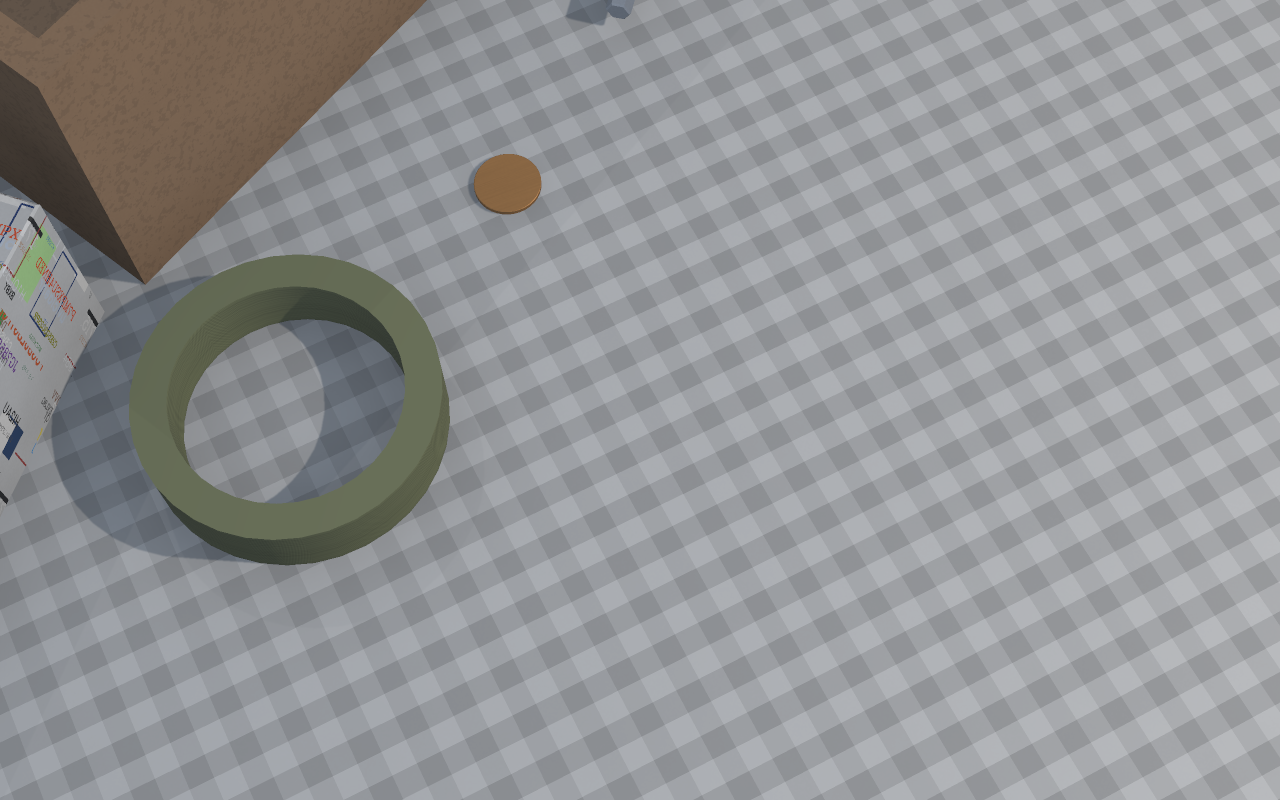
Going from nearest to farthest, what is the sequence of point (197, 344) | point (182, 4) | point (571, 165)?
point (182, 4) → point (197, 344) → point (571, 165)

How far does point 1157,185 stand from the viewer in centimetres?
64.2

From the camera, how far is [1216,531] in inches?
23.22

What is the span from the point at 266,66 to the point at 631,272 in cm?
14.0

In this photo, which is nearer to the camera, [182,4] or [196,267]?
[182,4]

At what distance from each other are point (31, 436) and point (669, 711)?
0.741ft

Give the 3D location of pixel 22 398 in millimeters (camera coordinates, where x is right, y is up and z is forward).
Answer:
(-196, 0, 585)

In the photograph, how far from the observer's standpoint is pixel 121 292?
0.63 m

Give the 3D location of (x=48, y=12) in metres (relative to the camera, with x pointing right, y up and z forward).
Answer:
(-0.216, 0.142, 0.672)

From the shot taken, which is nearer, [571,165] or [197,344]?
[197,344]

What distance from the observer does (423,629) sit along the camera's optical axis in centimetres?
57.8

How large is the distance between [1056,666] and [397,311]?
23.8 cm

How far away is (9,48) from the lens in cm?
52.5

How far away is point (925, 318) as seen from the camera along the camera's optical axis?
622 mm

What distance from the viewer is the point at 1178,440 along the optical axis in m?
0.60

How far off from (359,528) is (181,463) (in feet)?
0.20

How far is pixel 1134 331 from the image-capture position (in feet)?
2.03

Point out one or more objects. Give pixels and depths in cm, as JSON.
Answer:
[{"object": "coin", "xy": [507, 184], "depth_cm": 64.2}]
